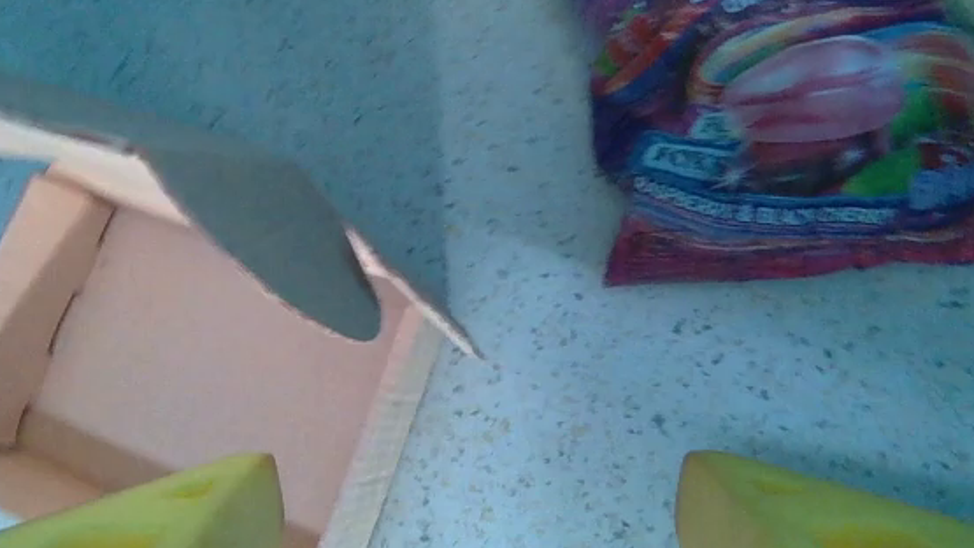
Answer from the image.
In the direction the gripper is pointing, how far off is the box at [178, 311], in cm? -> The box at [178, 311]: 15.4 cm.
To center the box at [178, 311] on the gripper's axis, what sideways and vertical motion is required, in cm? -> You'd move 11.4 cm left and 7.2 cm down.
